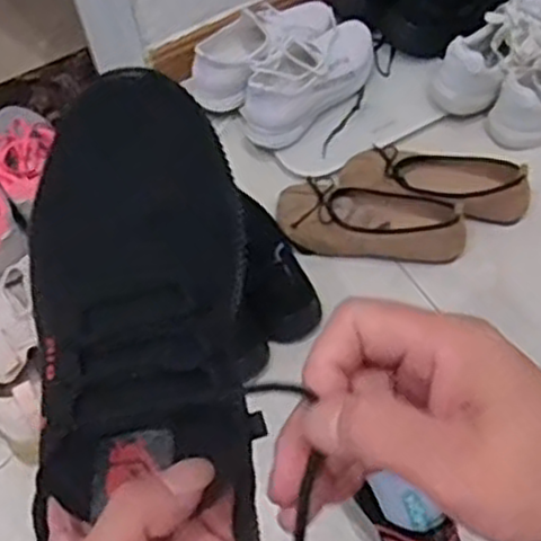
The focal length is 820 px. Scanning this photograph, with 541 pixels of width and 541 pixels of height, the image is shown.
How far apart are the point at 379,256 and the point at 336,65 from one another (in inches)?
11.27

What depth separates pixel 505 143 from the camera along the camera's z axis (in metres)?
1.093

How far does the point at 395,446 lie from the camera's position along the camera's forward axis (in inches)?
9.89

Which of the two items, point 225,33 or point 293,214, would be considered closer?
point 293,214

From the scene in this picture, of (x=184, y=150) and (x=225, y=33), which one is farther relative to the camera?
(x=225, y=33)

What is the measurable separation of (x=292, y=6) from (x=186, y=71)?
18.6 cm

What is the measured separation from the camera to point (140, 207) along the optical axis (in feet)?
1.044

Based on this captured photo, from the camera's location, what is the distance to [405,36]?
1198 millimetres

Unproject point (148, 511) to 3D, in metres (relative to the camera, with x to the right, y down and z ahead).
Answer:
(-0.039, 0.076, 0.265)

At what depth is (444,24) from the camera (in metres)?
1.152

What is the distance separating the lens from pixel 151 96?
1.082ft

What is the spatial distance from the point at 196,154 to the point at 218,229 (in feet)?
0.107

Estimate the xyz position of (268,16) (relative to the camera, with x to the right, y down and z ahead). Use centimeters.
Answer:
(-0.3, -37.1, 117.8)

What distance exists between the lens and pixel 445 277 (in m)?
0.987

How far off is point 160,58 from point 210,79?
0.103 meters

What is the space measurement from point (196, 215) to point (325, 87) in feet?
2.672

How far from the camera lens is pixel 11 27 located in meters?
1.408

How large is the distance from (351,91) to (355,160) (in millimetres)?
125

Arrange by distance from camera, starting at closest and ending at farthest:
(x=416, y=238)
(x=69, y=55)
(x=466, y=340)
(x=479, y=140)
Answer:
(x=466, y=340), (x=416, y=238), (x=479, y=140), (x=69, y=55)

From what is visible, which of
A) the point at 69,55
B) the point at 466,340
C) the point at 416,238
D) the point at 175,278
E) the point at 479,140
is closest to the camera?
the point at 466,340

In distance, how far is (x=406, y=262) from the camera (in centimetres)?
101.4

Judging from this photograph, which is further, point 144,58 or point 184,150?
point 144,58

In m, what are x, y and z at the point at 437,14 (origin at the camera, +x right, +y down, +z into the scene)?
(0.240, -0.367, 1.152)
